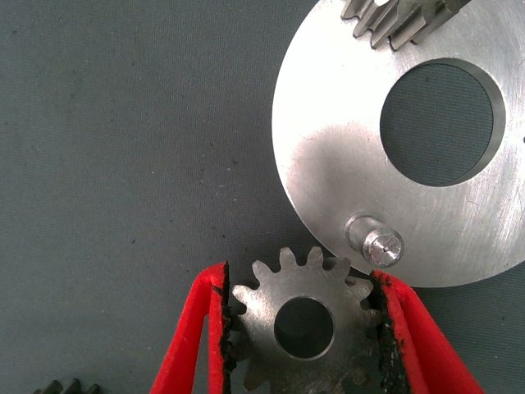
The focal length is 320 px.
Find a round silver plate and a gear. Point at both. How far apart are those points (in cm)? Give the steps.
Round silver plate: pixel (462, 229), depth ≈ 13.7 cm
Gear: pixel (308, 364), depth ≈ 7.8 cm
Difference across the image ≈ 7.9 cm
Depth difference = 13.7 − 7.8 = 5.9 cm
Straight-line distance = √(difference across the image² + depth difference²) = √(7.9² + 5.9²) = 9.9 cm
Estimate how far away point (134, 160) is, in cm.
14.0
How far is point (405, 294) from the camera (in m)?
0.08
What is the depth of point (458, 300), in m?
0.15
